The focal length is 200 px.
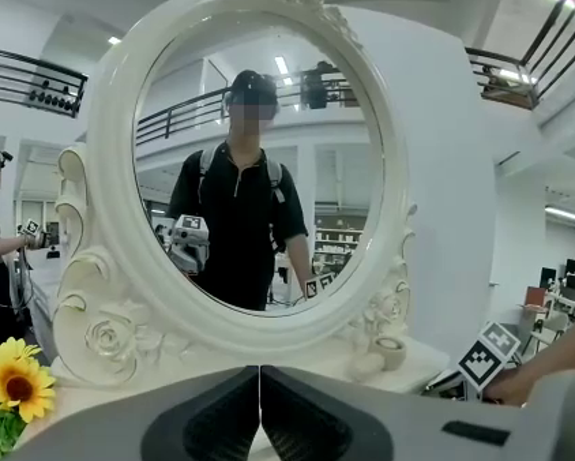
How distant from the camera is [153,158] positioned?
3252 millimetres

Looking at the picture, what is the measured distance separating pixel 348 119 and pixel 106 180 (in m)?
3.08

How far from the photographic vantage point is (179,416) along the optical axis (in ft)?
0.15

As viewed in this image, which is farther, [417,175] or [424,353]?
[417,175]

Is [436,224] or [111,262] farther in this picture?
[436,224]

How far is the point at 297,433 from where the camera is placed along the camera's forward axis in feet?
0.21

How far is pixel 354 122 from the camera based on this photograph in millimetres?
2696

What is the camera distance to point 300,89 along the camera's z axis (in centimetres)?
290.7

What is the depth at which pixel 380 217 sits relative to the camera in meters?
0.42

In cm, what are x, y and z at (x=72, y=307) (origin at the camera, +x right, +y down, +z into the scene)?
(-25.7, 8.2, 15.7)

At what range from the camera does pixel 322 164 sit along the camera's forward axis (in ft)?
9.53

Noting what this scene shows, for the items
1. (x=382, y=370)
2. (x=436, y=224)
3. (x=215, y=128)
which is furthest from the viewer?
(x=215, y=128)

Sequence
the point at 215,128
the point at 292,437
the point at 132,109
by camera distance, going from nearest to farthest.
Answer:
the point at 292,437
the point at 132,109
the point at 215,128

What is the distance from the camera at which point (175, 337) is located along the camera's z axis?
0.22 meters

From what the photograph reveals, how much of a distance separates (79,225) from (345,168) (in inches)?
117.33

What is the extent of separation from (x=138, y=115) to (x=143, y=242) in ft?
0.59

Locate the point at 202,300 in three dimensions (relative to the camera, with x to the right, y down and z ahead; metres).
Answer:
(-0.108, 0.087, 0.235)

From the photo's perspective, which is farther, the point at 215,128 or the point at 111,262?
the point at 215,128

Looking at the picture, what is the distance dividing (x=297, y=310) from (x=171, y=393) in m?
0.29

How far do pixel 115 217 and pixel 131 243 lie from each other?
0.04 m

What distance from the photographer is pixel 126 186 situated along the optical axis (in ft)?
0.63

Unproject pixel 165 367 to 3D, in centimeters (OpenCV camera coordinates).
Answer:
(-16.5, 18.4, 20.9)

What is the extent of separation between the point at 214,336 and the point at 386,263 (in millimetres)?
340
